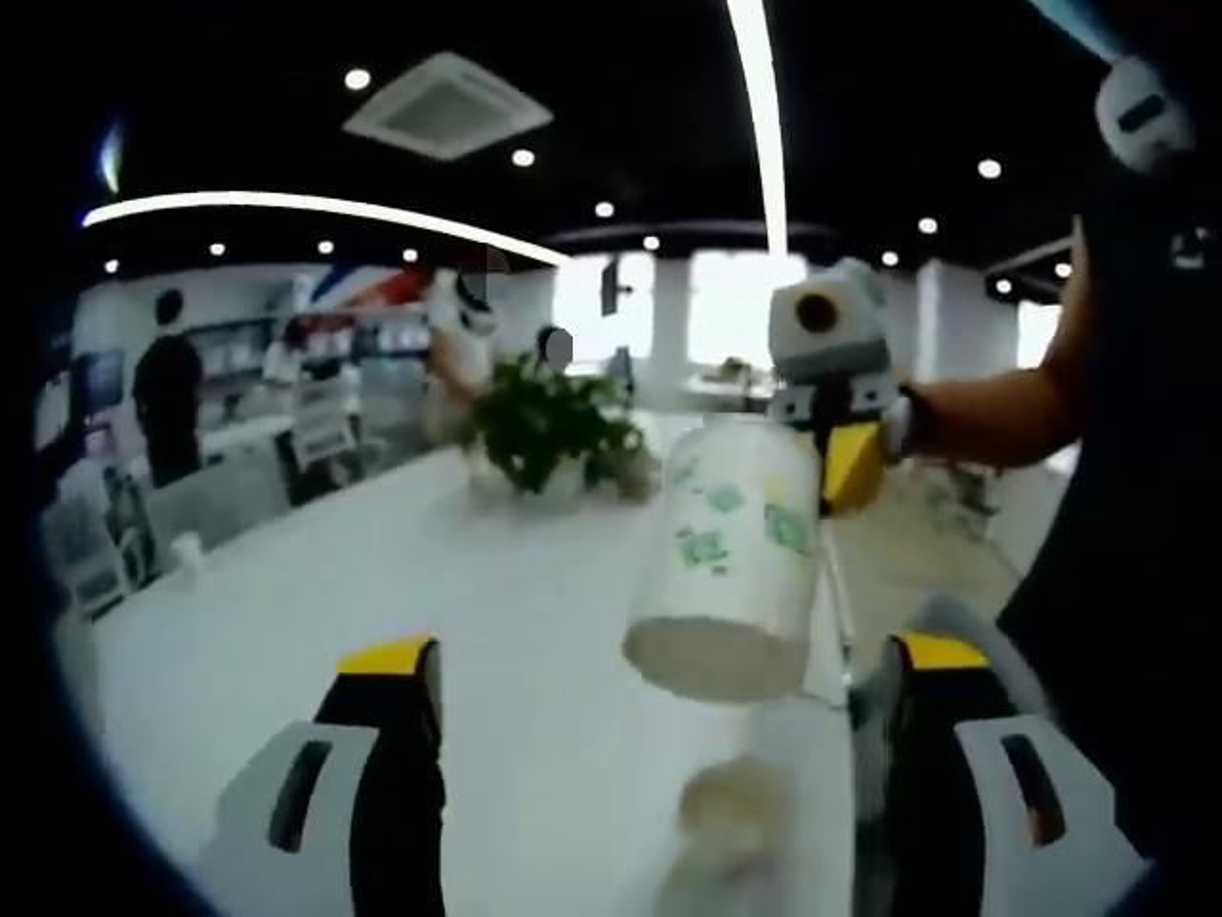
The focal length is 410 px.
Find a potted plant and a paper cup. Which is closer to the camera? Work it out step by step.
Potted plant: pixel (558, 430), depth ≈ 77.4 cm
Paper cup: pixel (722, 625), depth ≈ 10.7 cm
Comparison: 10.7 < 77.4
Answer: paper cup
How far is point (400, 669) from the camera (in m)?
0.083
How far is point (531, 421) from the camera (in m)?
0.749
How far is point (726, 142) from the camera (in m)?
2.495
